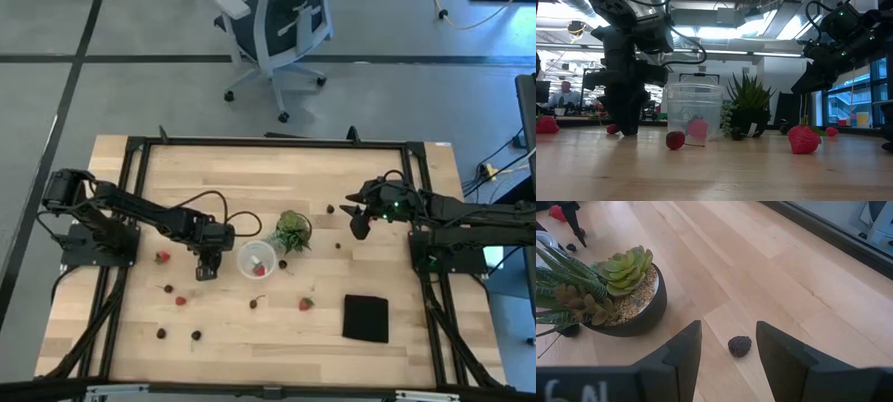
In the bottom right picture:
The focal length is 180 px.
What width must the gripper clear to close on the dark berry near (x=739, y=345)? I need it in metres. roughly 0.026 m
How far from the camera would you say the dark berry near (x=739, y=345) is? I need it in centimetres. 20.1 cm from the camera.
